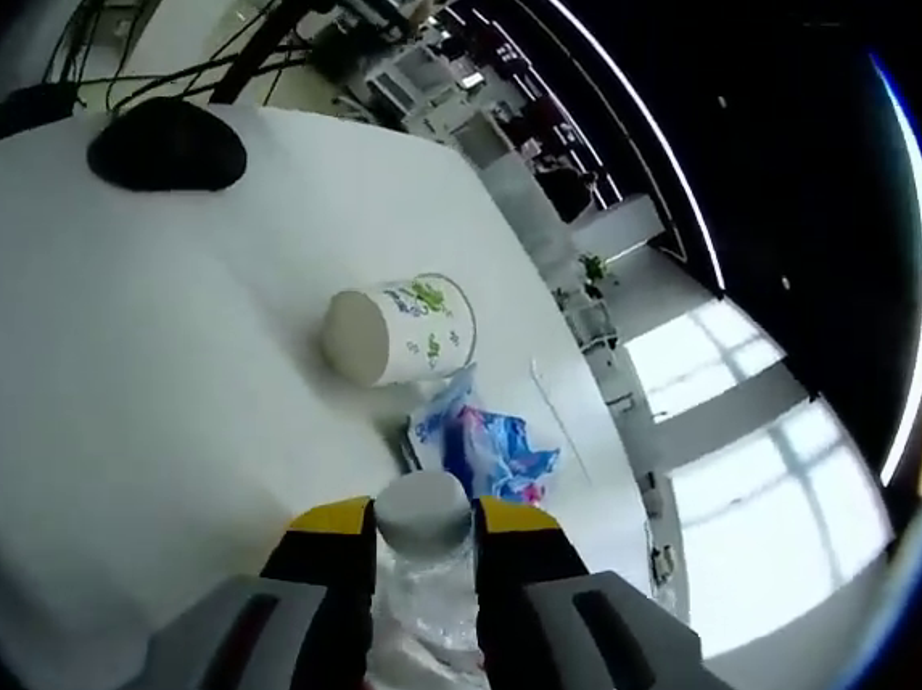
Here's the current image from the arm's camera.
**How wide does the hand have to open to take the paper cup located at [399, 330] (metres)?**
I'd estimate 0.053 metres.

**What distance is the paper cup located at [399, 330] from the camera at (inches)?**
Around 6.5 inches.

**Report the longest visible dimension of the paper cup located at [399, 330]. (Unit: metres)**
close to 0.095 metres

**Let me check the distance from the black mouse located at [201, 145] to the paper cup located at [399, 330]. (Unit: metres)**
0.161 metres

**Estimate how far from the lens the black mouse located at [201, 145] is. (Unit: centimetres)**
Estimated at 13.7 centimetres.

